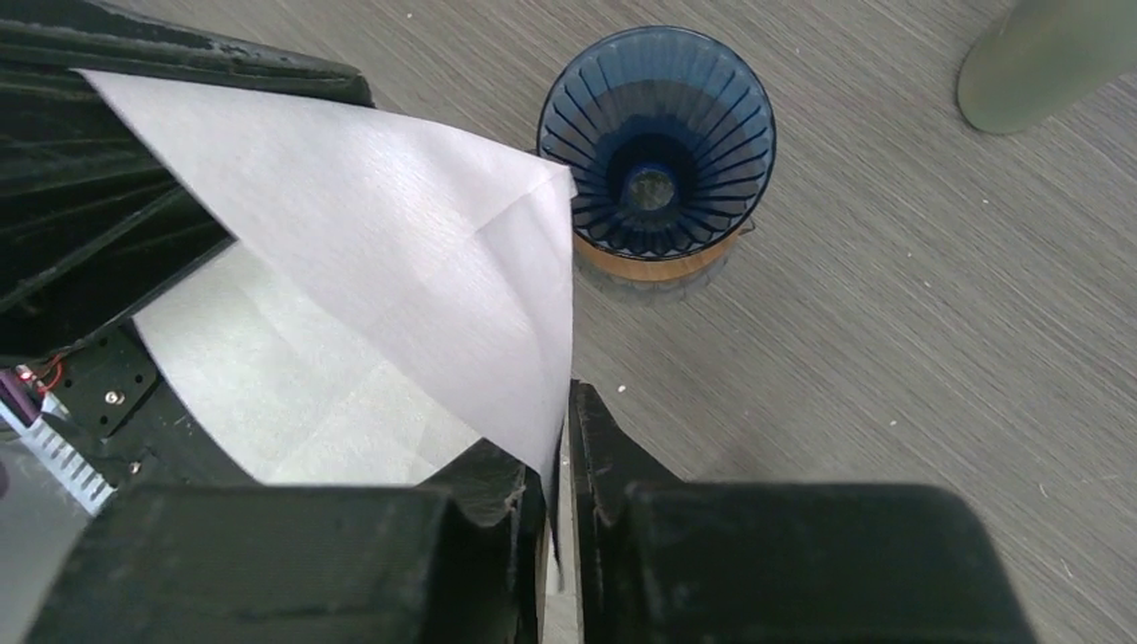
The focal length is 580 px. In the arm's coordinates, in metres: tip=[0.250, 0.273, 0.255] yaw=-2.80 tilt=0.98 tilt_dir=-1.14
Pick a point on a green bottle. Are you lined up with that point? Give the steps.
Green bottle: at (1055, 47)
Spot straight below the gripper: (612, 382)
Error right in the picture: about 0.226 m
Error up in the picture: about 0.168 m
Picture right, in the arm's axes = (cos(yaw), sin(yaw)) = (cos(-2.80), sin(-2.80)) = (-0.942, -0.335)
Picture up, in the arm's axes = (-sin(yaw), cos(yaw)) = (0.335, -0.942)
Move = error right * picture right + error up * picture up = 0.226 * (-0.942, -0.335) + 0.168 * (0.335, -0.942) = (-0.157, -0.234) m
Goal = tip + move = (0.250, 0.273) + (-0.157, -0.234) = (0.093, 0.039) m
Length of the move = sqrt((-0.157)^2 + (-0.234)^2) = 0.282 m
Lined up (within 0.02 m)? 0.282 >= 0.02, so no
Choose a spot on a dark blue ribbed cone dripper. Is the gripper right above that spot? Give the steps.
Dark blue ribbed cone dripper: at (657, 117)
Spot straight below the gripper: (612, 382)
Error right in the picture: about 0.029 m
Error up in the picture: about 0.126 m
Picture right, in the arm's axes = (cos(yaw), sin(yaw)) = (cos(-2.80), sin(-2.80)) = (-0.942, -0.335)
Picture up, in the arm's axes = (-sin(yaw), cos(yaw)) = (0.335, -0.942)
Move = error right * picture right + error up * picture up = 0.029 * (-0.942, -0.335) + 0.126 * (0.335, -0.942) = (0.015, -0.128) m
Goal = tip + move = (0.250, 0.273) + (0.015, -0.128) = (0.265, 0.145) m
Length of the move = sqrt(0.015^2 + (-0.128)^2) = 0.129 m
Lined up (within 0.02 m)? 0.129 >= 0.02, so no
